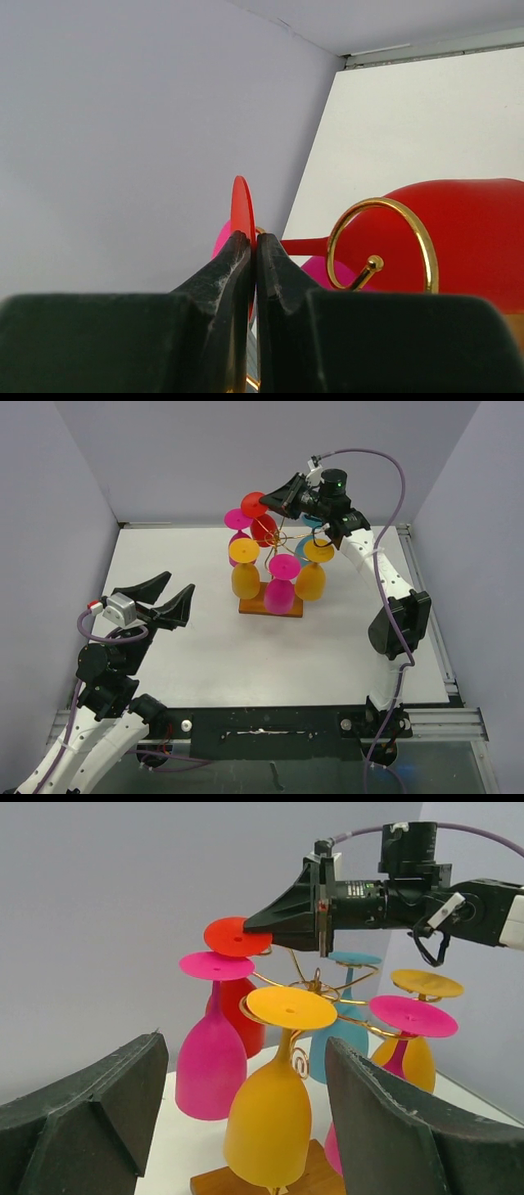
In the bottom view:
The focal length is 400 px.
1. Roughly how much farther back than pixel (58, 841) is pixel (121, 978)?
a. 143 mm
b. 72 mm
a
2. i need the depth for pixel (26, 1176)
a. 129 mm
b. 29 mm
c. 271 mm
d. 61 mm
d
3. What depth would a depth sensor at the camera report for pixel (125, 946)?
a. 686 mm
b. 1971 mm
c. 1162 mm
a
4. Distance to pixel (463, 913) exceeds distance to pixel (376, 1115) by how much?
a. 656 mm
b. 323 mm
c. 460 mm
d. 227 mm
b
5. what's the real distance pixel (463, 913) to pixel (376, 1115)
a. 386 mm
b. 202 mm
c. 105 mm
a
